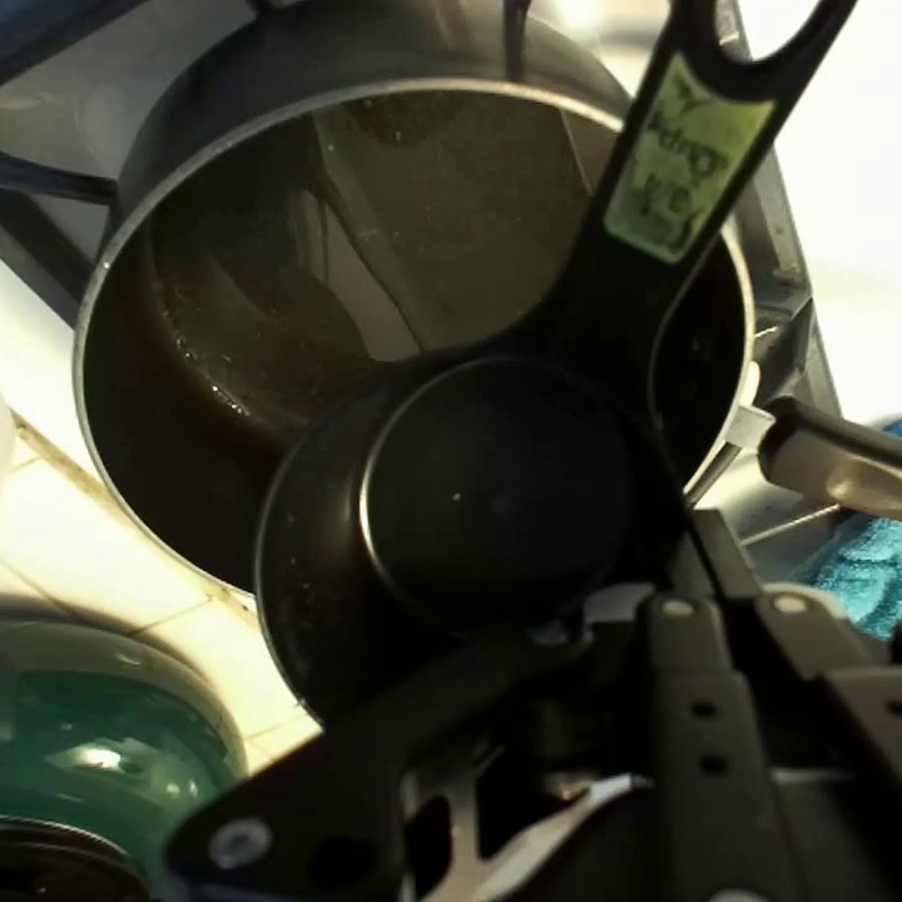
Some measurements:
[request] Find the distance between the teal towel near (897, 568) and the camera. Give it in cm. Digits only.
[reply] 43.6
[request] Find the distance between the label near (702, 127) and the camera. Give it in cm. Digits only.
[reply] 13.2
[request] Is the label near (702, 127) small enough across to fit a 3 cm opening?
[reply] yes
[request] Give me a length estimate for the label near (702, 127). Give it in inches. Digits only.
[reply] 1.0
